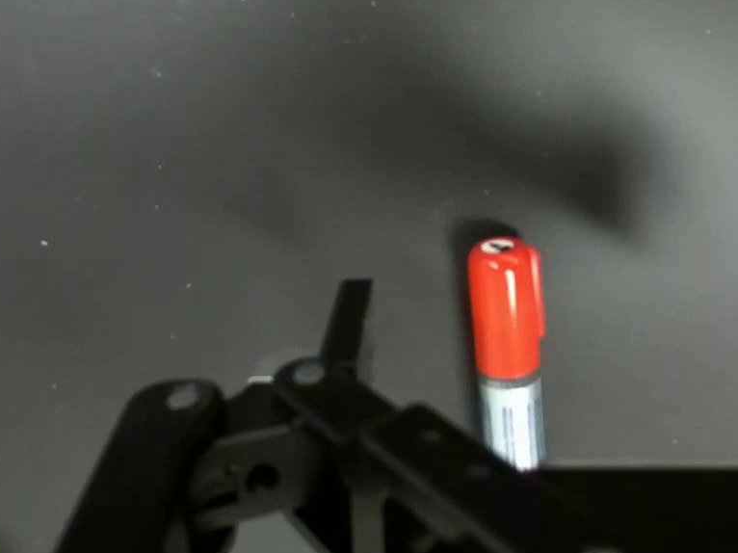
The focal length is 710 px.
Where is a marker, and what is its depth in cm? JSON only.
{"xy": [503, 260], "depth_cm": 19.0}
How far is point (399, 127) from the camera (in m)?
0.191
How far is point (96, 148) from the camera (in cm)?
18.7
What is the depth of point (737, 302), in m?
0.218
